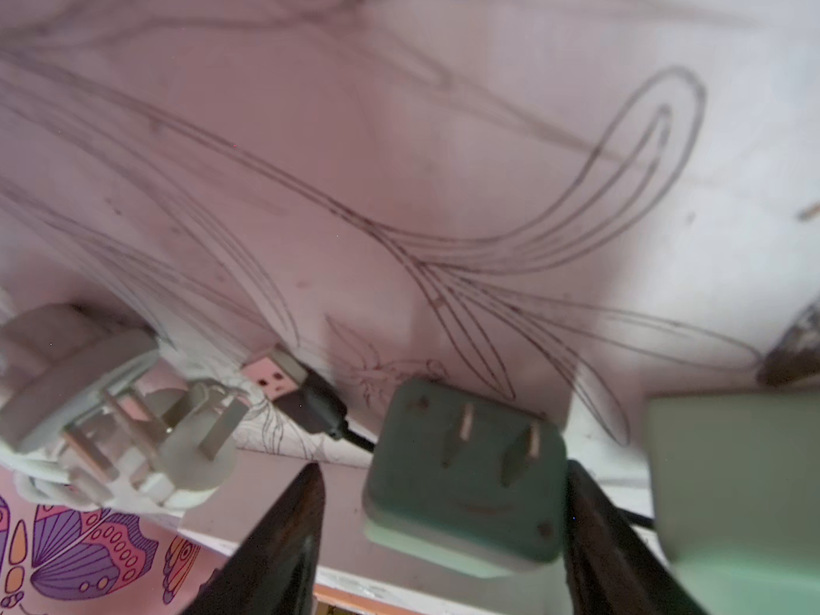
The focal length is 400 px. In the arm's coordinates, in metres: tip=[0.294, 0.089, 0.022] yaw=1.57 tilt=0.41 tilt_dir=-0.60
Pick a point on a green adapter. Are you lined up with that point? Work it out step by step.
Green adapter: pixel (465, 482)
Going straight down, the gripper lands at: (442, 486)
Error right in the image ≈ 0.006 m
Error up in the image ≈ 0.012 m
Image right, in the arm's axes = (cos(yaw), sin(yaw)) = (cos(1.57), sin(1.57)) = (0.001, 1.000)
Image up, in the arm's axes = (-sin(yaw), cos(yaw)) = (-1.000, 0.001)
Move = error right · image right + error up · image up = 0.006 · (0.001, 1.000) + 0.012 · (-1.000, 0.001) = (-0.012, 0.006) m
New position = tip + move = (0.294, 0.089) + (-0.012, 0.006) = (0.282, 0.095) m
Length of the move = √((-0.012)² + 0.006²) = 0.013 m
Lined up (within 0.02 m)? 0.013 < 0.02, so yes
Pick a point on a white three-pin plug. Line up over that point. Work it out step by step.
White three-pin plug: pixel (79, 390)
Going straight down, the gripper lands at: (442, 486)
Error right in the image ≈ -0.081 m
Error up in the image ≈ 0.022 m
Image right, in the arm's axes = (cos(yaw), sin(yaw)) = (cos(1.57), sin(1.57)) = (0.001, 1.000)
Image up, in the arm's axes = (-sin(yaw), cos(yaw)) = (-1.000, 0.001)
Move = error right · image right + error up · image up = -0.081 · (0.001, 1.000) + 0.022 · (-1.000, 0.001) = (-0.022, -0.081) m
New position = tip + move = (0.294, 0.089) + (-0.022, -0.081) = (0.272, 0.008) m
Length of the move = √((-0.022)² + (-0.081)²) = 0.084 m
Lined up already (within 0.02 m)? 0.084 ≥ 0.02, so no
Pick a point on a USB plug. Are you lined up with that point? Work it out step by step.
USB plug: pixel (281, 379)
Going straight down, the gripper lands at: (442, 486)
Error right in the image ≈ -0.045 m
Error up in the image ≈ 0.010 m
Image right, in the arm's axes = (cos(yaw), sin(yaw)) = (cos(1.57), sin(1.57)) = (0.001, 1.000)
Image up, in the arm's axes = (-sin(yaw), cos(yaw)) = (-1.000, 0.001)
Move = error right · image right + error up · image up = -0.045 · (0.001, 1.000) + 0.010 · (-1.000, 0.001) = (-0.010, -0.045) m
New position = tip + move = (0.294, 0.089) + (-0.010, -0.045) = (0.284, 0.044) m
Length of the move = √((-0.010)² + (-0.045)²) = 0.046 m
Lined up (within 0.02 m)? 0.046 ≥ 0.02, so no
